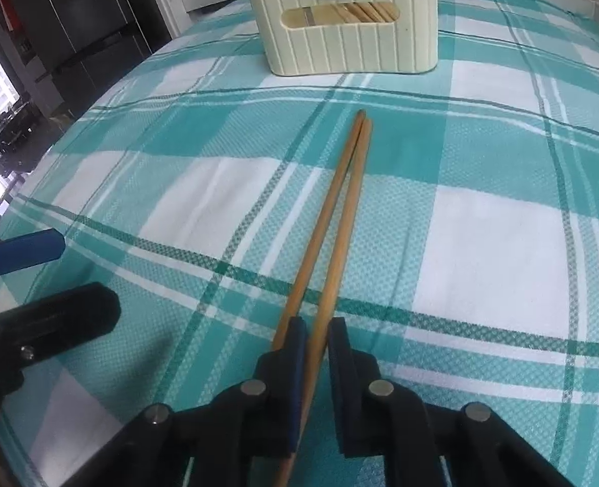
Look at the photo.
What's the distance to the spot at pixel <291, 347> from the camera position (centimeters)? 9.6
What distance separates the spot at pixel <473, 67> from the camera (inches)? 8.6
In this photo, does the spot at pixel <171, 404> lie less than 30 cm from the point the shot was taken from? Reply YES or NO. YES
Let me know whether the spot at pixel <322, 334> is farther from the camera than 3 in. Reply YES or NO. YES
